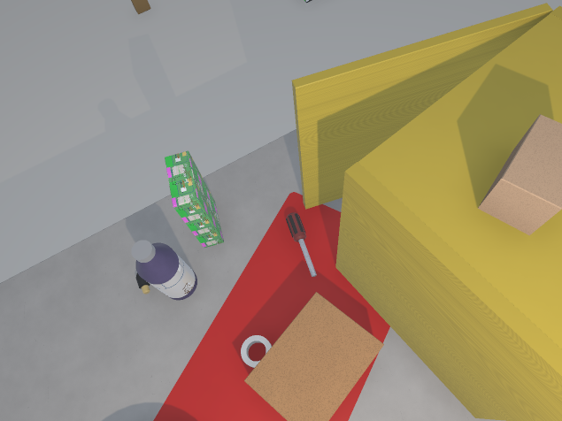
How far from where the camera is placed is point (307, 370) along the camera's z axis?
0.563m

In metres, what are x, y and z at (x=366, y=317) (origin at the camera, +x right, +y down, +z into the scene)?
(0.143, 0.180, 0.670)

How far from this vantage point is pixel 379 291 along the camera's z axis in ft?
1.936

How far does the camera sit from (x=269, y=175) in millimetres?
809

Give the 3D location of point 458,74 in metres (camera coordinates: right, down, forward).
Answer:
(0.235, -0.180, 0.551)

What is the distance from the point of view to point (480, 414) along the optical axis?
0.560m

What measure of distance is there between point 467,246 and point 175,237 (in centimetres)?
54.0

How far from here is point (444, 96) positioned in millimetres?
456

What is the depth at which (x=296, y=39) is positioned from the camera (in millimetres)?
1918

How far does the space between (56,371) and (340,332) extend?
0.485 meters

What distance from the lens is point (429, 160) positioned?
423 mm

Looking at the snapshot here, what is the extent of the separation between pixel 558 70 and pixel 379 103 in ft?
0.658

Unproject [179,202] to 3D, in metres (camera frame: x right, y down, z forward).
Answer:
(-0.149, -0.010, 0.600)

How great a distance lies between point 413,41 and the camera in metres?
1.848

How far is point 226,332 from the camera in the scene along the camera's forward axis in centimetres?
68.1
